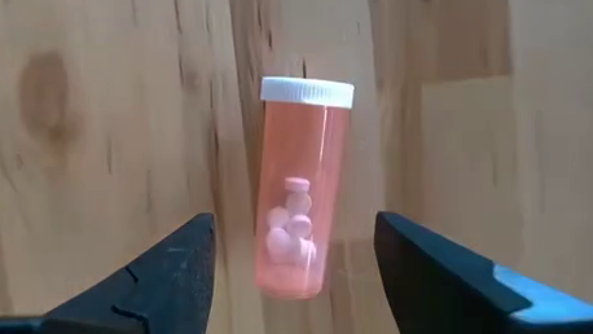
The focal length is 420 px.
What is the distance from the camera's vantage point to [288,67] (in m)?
0.14

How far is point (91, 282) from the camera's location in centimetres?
14.1

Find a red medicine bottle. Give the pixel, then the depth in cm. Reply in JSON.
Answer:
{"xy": [295, 187], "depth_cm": 13.1}

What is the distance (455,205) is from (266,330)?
3.02 inches

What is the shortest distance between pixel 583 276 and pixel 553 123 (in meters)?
0.05

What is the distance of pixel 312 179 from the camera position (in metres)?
0.13

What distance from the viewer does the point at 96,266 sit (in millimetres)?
140

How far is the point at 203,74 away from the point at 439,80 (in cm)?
7.6

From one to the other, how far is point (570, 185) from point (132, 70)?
0.15 m

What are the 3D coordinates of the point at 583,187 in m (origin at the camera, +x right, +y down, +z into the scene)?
(0.094, 0.007, 0.145)

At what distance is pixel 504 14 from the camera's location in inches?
5.39

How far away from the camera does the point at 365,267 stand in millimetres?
145

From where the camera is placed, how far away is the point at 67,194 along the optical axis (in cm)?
13.7

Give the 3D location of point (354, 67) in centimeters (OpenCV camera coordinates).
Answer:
(1.8, -3.2, 13.7)

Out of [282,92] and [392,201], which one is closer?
[282,92]

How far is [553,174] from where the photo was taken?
0.472 ft

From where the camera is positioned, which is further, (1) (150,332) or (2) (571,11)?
(2) (571,11)
